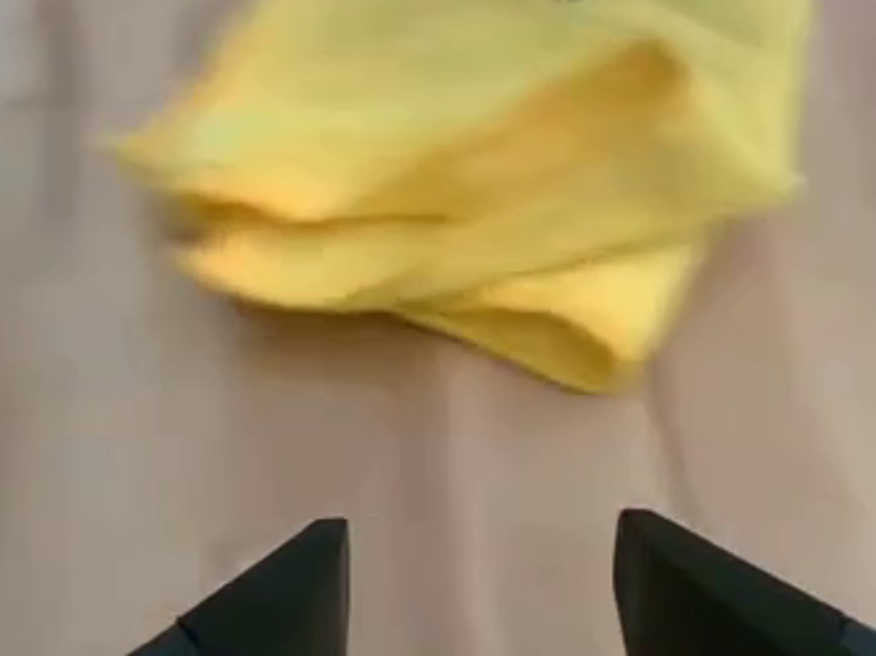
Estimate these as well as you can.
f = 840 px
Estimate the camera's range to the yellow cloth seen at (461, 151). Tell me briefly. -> 8.0 inches, roughly.
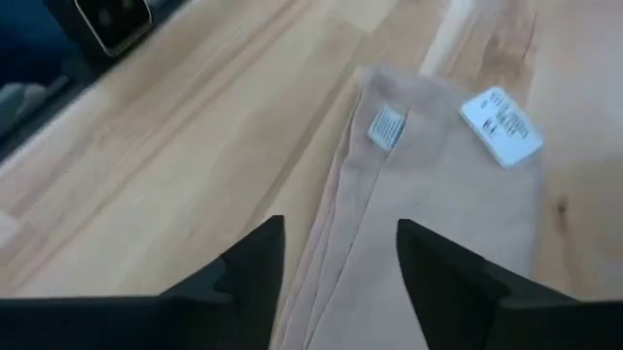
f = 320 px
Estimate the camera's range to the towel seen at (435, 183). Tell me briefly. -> 8.2 inches, roughly.
